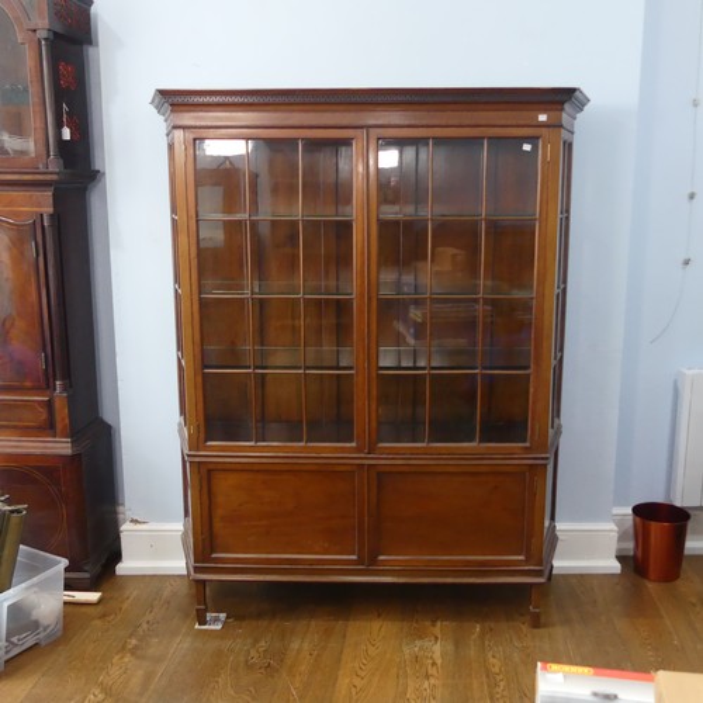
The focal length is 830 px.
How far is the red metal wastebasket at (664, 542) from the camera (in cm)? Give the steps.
Endpoints: (660, 502), (660, 582)
Physical size ≈ 30.9 cm
Size in pixels = 582 − 502 = 80 px
Distance = focal length × physical size / size in pixels = 830 × 30.9 / 80 = 320.6 cm
